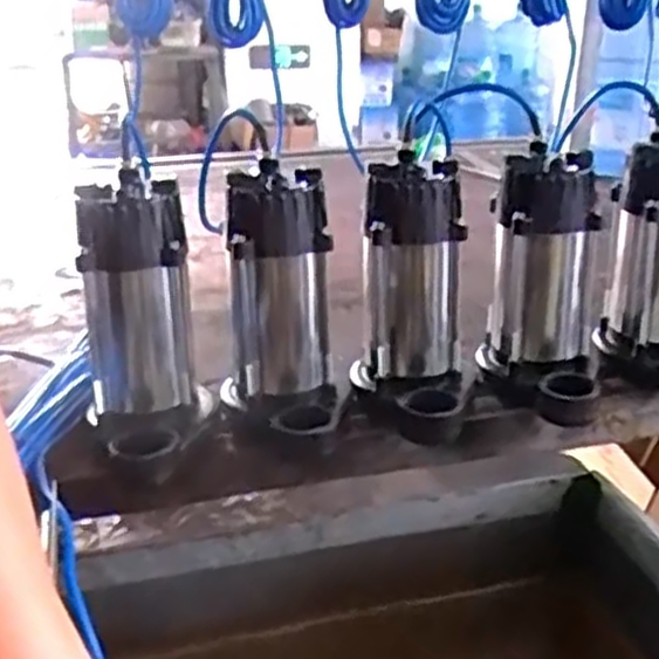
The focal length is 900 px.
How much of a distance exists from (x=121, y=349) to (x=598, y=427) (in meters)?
0.480

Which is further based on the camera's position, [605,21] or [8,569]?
[605,21]

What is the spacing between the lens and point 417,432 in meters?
0.839

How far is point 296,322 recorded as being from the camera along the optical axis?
81.8 centimetres

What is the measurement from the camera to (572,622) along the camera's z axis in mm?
749

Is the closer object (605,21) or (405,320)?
(405,320)

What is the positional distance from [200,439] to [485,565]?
0.899 ft

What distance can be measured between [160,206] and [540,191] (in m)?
0.339

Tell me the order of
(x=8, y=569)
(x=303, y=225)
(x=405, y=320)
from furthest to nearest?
(x=405, y=320), (x=303, y=225), (x=8, y=569)

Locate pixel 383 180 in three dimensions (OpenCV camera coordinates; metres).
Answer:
(0.050, -0.137, 0.818)

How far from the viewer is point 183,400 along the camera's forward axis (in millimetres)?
801

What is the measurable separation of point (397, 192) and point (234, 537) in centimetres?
33.1

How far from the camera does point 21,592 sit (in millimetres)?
375

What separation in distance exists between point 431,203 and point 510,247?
101 millimetres

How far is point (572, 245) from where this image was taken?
829 mm

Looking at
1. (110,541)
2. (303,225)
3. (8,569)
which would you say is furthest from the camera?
(303,225)

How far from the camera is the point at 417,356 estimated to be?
2.956 ft

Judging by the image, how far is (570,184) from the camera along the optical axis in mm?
789

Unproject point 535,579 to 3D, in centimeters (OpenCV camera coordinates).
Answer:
(17.4, 20.9, 76.8)

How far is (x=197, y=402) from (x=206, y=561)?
17.1 cm

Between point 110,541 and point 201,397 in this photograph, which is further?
point 201,397

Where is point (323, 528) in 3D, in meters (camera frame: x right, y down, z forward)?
(-0.004, 0.160, 0.744)

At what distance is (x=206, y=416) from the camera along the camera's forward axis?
0.852 meters
